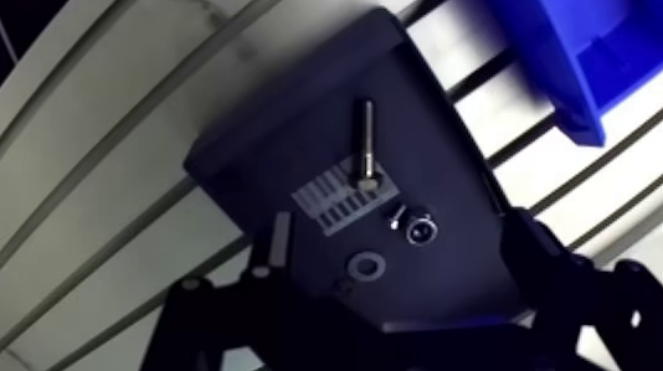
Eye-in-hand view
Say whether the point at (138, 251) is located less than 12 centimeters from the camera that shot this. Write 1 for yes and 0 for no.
0

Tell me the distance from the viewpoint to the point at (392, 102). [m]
About 0.244 meters.

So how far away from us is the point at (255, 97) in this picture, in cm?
It's about 23.6 centimeters away.

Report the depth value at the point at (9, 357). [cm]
Close to 34.3 centimeters.

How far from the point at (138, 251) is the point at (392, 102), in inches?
Estimated: 7.3 inches.

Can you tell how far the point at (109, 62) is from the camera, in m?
Approximately 0.230 meters.

